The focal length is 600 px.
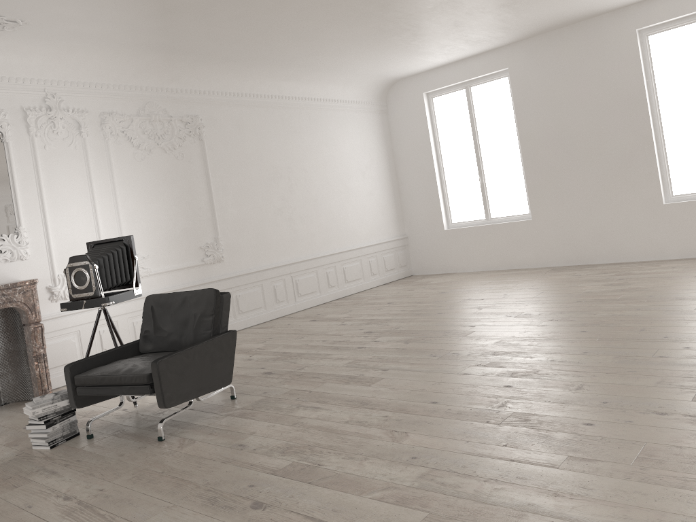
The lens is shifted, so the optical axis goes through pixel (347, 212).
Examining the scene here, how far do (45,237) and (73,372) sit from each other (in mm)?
2616

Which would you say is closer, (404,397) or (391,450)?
(391,450)

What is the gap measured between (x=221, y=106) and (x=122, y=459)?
576cm

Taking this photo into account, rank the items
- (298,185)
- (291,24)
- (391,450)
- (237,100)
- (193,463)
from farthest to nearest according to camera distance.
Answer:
1. (298,185)
2. (237,100)
3. (291,24)
4. (193,463)
5. (391,450)

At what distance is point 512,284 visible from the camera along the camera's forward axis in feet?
29.1

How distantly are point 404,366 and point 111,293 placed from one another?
2.85m

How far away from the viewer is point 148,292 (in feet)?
24.8

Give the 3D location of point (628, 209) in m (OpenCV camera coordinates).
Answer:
(4.31, -0.05, 9.23)

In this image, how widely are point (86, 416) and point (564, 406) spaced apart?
4000 mm

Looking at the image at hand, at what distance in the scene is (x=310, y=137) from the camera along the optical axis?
10.2 meters

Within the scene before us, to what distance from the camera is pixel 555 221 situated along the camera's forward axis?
998 cm

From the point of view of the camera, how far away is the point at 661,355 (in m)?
4.47

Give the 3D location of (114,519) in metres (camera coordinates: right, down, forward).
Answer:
(-1.23, 1.62, 3.17)

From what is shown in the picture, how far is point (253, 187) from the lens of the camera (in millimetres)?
9099

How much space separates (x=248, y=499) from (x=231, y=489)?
0.20 metres

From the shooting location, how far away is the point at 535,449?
3.22 metres

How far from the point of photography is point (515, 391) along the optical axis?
13.7ft

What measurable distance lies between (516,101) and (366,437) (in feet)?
25.4

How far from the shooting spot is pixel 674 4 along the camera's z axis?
8562mm

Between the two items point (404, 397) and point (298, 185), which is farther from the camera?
point (298, 185)

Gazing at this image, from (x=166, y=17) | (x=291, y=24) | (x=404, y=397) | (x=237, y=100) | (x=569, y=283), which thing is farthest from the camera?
(x=237, y=100)

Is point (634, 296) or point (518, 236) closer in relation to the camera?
point (634, 296)

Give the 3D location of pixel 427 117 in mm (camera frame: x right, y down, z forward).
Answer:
(1515, -1803, 11400)
